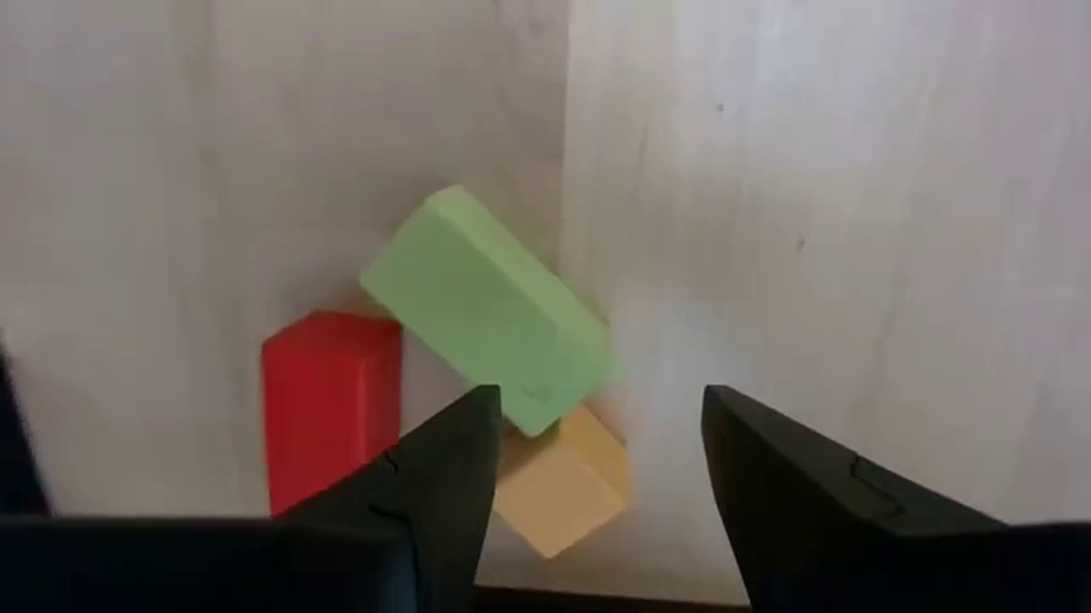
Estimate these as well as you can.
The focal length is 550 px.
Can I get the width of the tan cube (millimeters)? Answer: about 39 mm
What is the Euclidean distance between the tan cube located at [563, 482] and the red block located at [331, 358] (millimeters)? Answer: about 68 mm
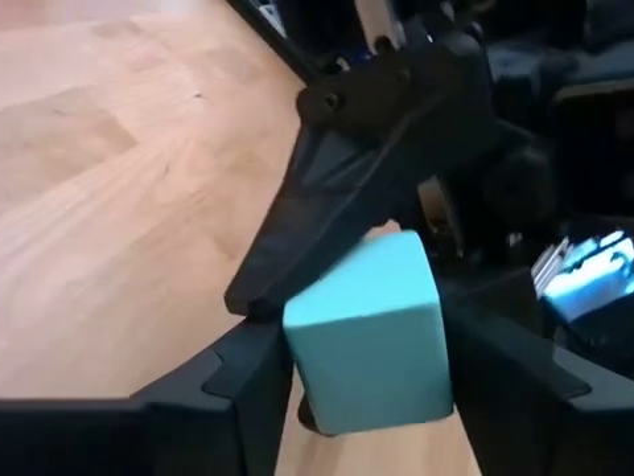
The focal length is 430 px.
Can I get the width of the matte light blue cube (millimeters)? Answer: about 30 mm
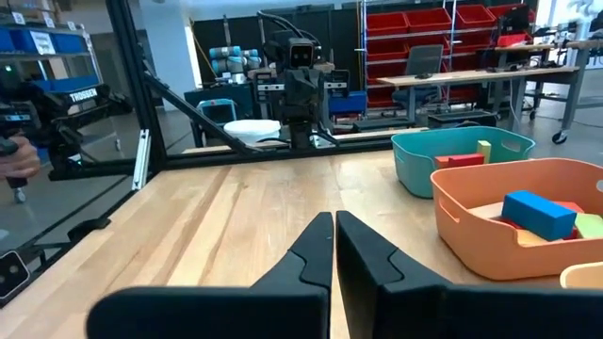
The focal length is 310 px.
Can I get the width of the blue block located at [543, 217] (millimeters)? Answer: about 39 mm
